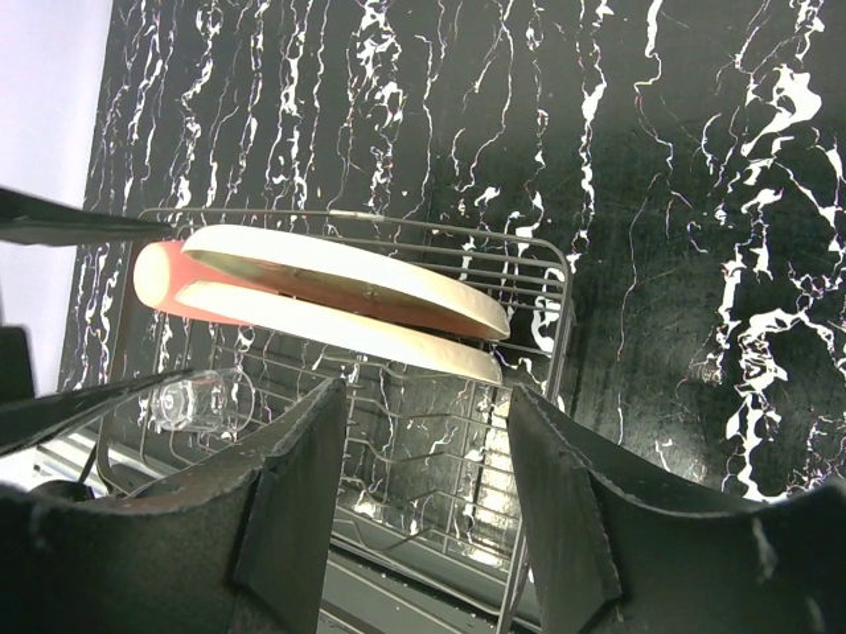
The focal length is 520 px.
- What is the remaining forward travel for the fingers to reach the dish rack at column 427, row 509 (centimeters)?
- 7.6cm
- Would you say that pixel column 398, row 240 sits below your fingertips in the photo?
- no
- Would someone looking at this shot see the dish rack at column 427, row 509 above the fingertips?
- no
